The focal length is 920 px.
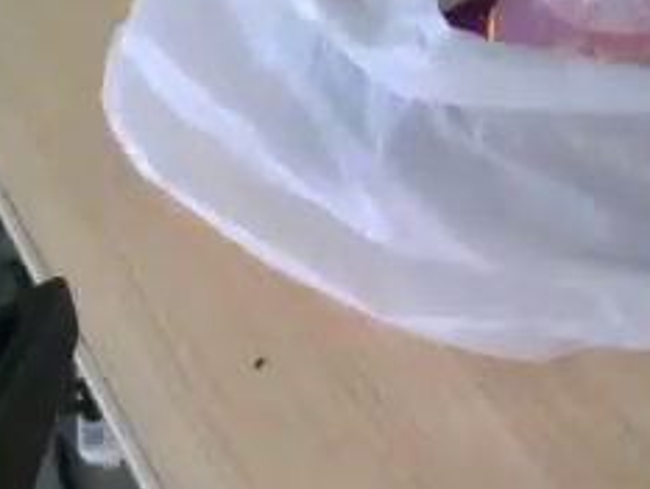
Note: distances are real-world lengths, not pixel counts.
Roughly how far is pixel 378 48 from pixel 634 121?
2.55 inches

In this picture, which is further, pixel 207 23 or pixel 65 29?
pixel 65 29

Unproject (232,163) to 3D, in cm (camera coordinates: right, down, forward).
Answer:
(-2.9, -2.5, 30.0)

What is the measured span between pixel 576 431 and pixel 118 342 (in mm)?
149

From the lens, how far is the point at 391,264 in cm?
26.8

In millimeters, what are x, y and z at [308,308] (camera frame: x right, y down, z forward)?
(-5, 22, 303)

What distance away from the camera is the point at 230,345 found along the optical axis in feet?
0.971

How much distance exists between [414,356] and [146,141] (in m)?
0.117

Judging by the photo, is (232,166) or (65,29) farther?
(65,29)

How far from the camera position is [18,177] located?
360 mm

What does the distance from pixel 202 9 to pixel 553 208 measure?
136 mm

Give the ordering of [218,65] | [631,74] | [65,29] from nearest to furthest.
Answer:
1. [631,74]
2. [218,65]
3. [65,29]

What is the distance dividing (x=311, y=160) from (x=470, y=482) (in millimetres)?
105

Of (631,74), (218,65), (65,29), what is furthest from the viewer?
(65,29)

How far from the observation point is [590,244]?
0.243m

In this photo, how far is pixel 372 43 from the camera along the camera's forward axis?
0.758 feet

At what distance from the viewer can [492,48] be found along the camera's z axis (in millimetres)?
218

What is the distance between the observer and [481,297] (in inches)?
10.20

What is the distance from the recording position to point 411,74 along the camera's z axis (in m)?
0.230

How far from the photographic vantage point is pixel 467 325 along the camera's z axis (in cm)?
26.7

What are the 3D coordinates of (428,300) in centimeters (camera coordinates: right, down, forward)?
(3.1, 1.7, 26.8)

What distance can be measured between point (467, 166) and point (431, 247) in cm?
2.9
